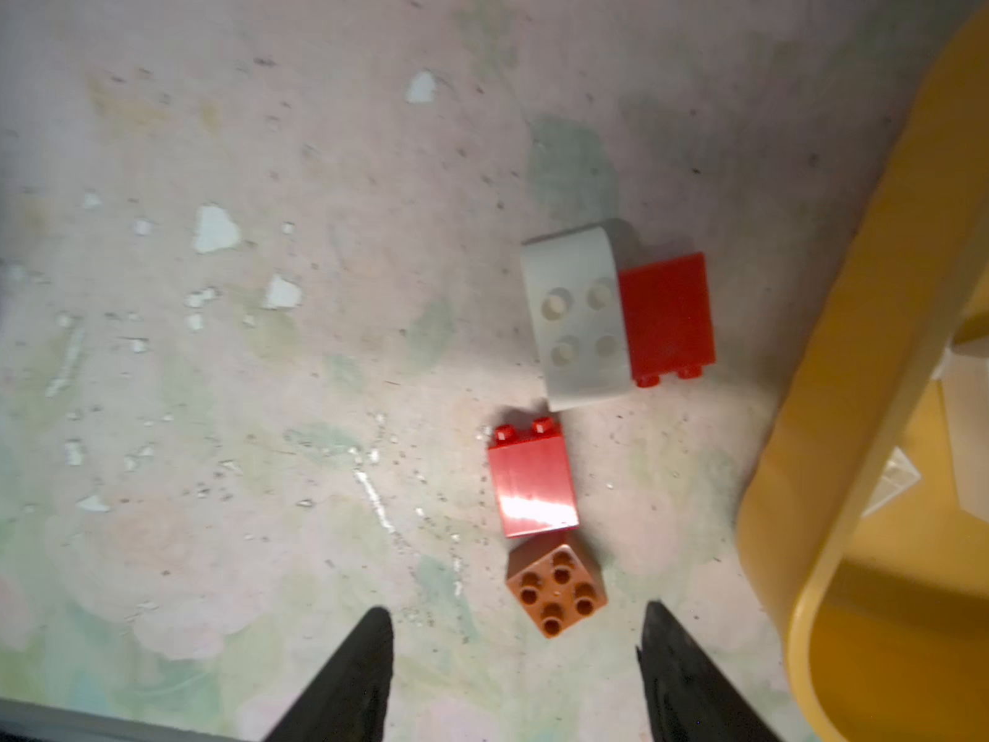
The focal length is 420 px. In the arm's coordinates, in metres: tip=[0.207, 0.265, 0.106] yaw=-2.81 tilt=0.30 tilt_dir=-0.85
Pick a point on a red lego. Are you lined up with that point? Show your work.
Red lego: at (526, 454)
Spot straight below the gripper: (526, 484)
Offset right in the image ≈ -0.001 m
Offset up in the image ≈ 0.011 m
Image right, in the arm's axes = (cos(yaw), sin(yaw)) = (cos(-2.81), sin(-2.81)) = (-0.946, -0.326)
Image up, in the arm's axes = (-sin(yaw), cos(yaw)) = (0.326, -0.946)
Move = offset right * image right + offset up * image up = -0.001 * (-0.946, -0.326) + 0.011 * (0.326, -0.946) = (0.005, -0.010) m
Target = tip + move = (0.207, 0.265) + (0.005, -0.010) = (0.212, 0.255) m
Length of the move = sqrt(0.005^2 + (-0.010)^2) = 0.011 m
Lined up (within 0.02 m)? 0.011 < 0.02, so yes
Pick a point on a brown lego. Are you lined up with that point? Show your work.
Brown lego: at (556, 580)
Spot straight below the gripper: (526, 484)
Offset right in the image ≈ 0.012 m
Offset up in the image ≈ -0.035 m
Image right, in the arm's axes = (cos(yaw), sin(yaw)) = (cos(-2.81), sin(-2.81)) = (-0.946, -0.326)
Image up, in the arm's axes = (-sin(yaw), cos(yaw)) = (0.326, -0.946)
Move = offset right * image right + offset up * image up = 0.012 * (-0.946, -0.326) + (-0.035) * (0.326, -0.946) = (-0.023, 0.029) m
Target = tip + move = (0.207, 0.265) + (-0.023, 0.029) = (0.184, 0.294) m
Length of the move = sqrt((-0.023)^2 + 0.029^2) = 0.037 m
Lined up (within 0.02 m)? 0.037 >= 0.02, so no
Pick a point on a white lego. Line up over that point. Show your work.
White lego: at (572, 279)
Spot straight below the gripper: (526, 484)
Offset right in the image ≈ 0.016 m
Offset up in the image ≈ 0.074 m
Image right, in the arm's axes = (cos(yaw), sin(yaw)) = (cos(-2.81), sin(-2.81)) = (-0.946, -0.326)
Image up, in the arm's axes = (-sin(yaw), cos(yaw)) = (0.326, -0.946)
Move = offset right * image right + offset up * image up = 0.016 * (-0.946, -0.326) + 0.074 * (0.326, -0.946) = (0.009, -0.075) m
Target = tip + move = (0.207, 0.265) + (0.009, -0.075) = (0.216, 0.190) m
Length of the move = sqrt(0.009^2 + (-0.075)^2) = 0.076 m
Lined up already (within 0.02 m)? 0.076 >= 0.02, so no
